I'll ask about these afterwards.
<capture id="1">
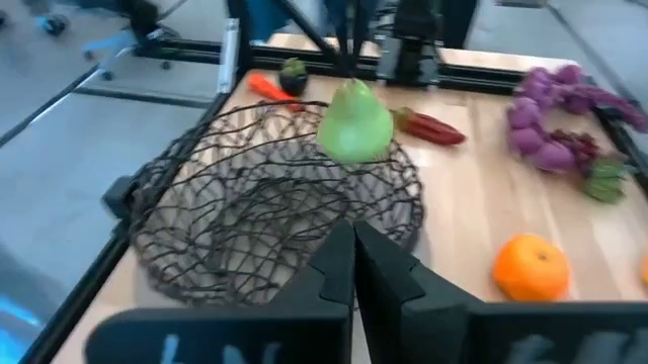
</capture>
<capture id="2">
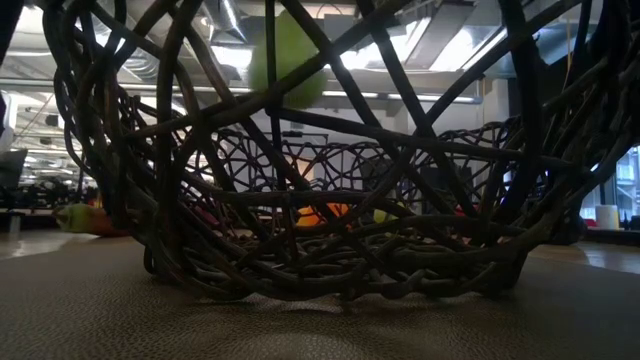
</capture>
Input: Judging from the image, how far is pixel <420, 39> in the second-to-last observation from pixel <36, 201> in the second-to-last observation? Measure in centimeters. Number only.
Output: 187
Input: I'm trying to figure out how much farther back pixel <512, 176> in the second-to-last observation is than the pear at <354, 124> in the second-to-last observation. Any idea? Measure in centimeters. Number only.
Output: 21
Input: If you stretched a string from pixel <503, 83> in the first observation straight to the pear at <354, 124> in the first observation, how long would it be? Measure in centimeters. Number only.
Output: 54
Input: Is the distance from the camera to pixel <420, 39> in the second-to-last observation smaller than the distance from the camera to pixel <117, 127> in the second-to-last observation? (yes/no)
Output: Yes
